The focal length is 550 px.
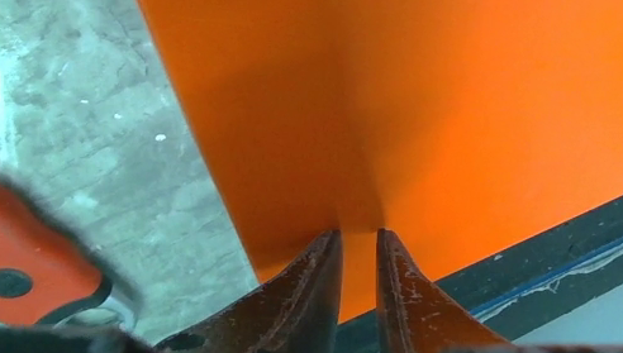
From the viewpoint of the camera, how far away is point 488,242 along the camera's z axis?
174mm

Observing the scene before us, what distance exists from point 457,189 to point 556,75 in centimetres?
4.2

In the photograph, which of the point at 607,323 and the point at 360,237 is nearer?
the point at 360,237

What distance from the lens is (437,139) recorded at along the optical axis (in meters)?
0.14

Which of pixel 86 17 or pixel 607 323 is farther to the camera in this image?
pixel 607 323

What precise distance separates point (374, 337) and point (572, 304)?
6.36 inches

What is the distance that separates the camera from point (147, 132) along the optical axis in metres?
0.19

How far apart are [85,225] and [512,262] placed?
227 millimetres

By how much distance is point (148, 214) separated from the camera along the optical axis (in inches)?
8.21

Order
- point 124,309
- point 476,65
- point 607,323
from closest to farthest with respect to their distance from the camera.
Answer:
point 476,65
point 124,309
point 607,323

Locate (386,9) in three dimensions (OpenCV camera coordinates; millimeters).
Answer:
(17, -37, 119)

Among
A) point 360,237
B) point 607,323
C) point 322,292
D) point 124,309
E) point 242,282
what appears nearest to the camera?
point 322,292

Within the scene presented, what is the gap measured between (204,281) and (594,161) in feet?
0.53

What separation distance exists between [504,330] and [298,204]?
0.876ft

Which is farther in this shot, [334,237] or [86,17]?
[86,17]

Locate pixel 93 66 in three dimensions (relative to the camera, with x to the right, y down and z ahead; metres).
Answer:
(-0.064, -0.033, 0.169)

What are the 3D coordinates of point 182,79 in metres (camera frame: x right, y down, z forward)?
(-0.025, -0.020, 0.114)

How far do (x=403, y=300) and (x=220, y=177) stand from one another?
0.06 meters

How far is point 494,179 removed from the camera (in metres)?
0.16

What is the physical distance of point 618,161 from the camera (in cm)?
17.2

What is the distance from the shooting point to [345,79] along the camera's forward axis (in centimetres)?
12.5

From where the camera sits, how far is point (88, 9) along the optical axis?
6.27 inches

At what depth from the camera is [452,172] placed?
0.15 meters
